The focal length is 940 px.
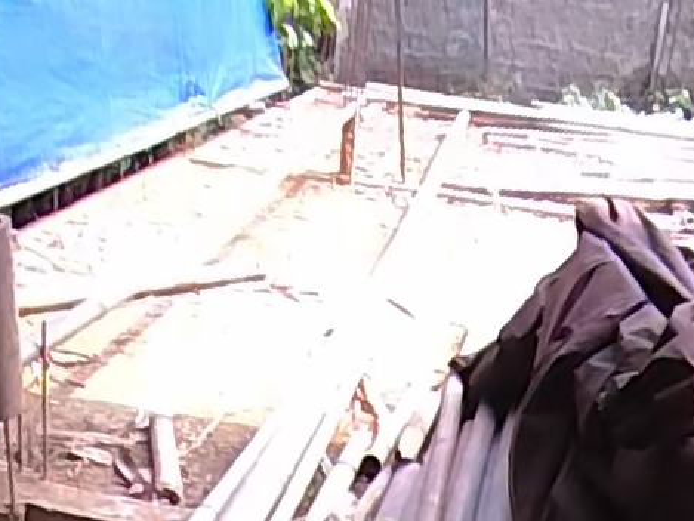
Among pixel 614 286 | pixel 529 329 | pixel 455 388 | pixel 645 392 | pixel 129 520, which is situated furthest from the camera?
pixel 455 388

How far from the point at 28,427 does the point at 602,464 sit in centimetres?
132.8

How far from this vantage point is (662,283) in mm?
1676

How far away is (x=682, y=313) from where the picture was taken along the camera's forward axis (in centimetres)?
152.5

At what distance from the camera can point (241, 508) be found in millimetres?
1946

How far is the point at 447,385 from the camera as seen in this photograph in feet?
8.309

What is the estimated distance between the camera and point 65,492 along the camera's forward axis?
1976 millimetres

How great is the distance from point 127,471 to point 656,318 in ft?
4.024

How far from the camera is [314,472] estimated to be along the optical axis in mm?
2221

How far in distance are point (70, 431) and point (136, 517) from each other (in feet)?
1.277

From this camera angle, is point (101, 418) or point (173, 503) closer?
point (173, 503)

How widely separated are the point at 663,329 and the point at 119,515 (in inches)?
44.94

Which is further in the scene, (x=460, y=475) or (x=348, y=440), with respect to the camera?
(x=348, y=440)

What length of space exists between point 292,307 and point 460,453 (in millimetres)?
966

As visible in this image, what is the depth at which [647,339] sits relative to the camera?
1539 millimetres

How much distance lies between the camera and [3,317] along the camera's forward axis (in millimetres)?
1657

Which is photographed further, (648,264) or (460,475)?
(460,475)

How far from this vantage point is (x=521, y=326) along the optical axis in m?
2.262

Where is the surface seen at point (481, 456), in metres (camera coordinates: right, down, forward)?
(0.313, 0.456, 2.169)

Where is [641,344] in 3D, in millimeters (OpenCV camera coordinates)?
(491, 139, 1549)

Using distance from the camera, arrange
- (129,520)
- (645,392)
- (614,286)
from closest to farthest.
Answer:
(645,392) < (614,286) < (129,520)

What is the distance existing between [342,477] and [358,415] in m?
0.277

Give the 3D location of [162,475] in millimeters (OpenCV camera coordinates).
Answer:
(-411, 479, 2097)
